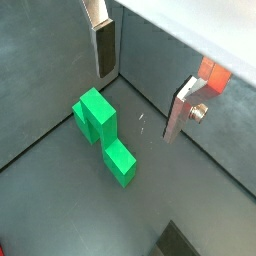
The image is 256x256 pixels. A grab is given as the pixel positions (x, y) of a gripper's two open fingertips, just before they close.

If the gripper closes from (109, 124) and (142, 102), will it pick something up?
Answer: No

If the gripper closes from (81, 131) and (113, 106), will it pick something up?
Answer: Yes

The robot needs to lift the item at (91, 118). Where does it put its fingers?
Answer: [[79, 132], [116, 107]]

